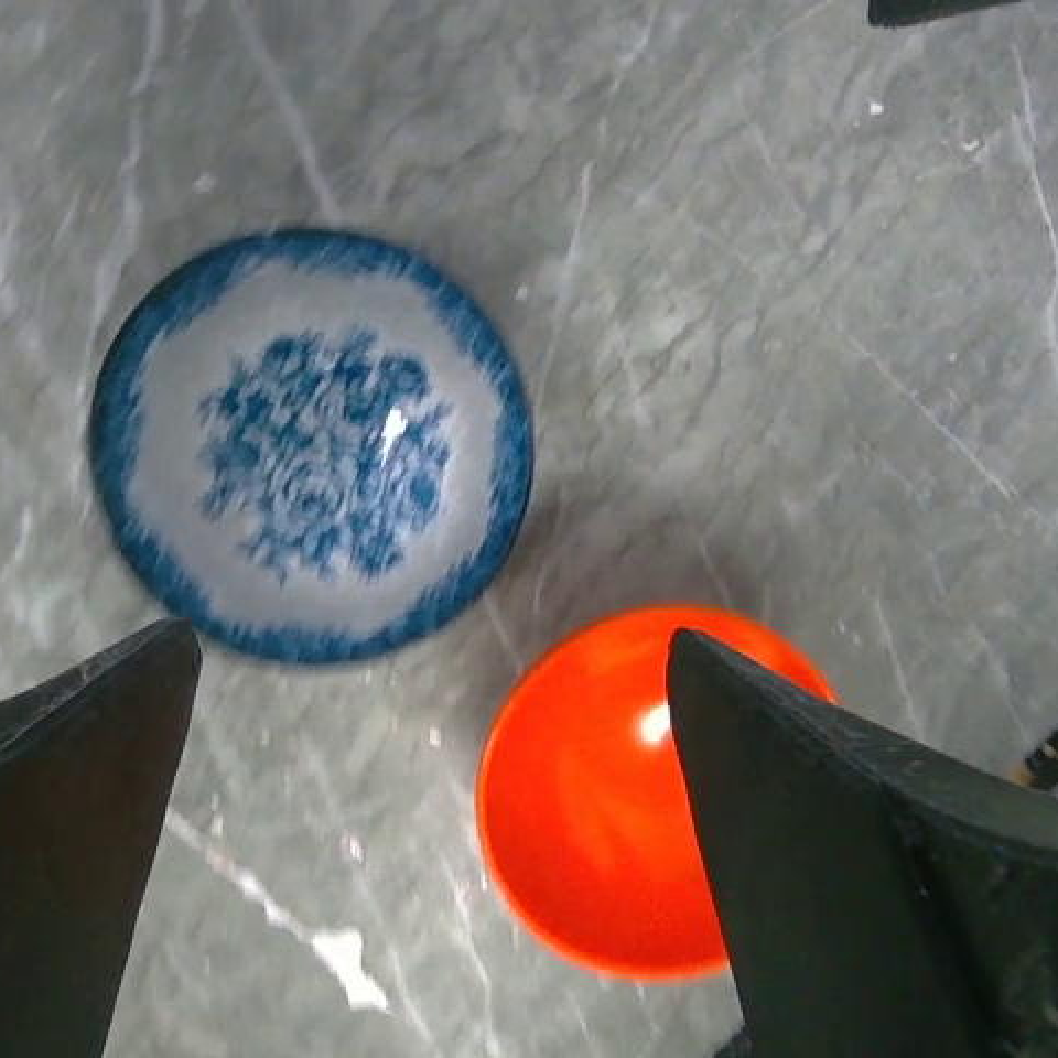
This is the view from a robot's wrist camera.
> How wide do my fingers need to spread to hold the patterned bowl located at column 314, row 417? Use inches. Leave out the unit.
4.6
> What is the distance between the camera and the orange bowl located at column 594, row 858? Use inches. Leave out the unit.
11.0
> distance camera the patterned bowl located at column 314, row 417
Use inches. Leave out the unit.
10.9
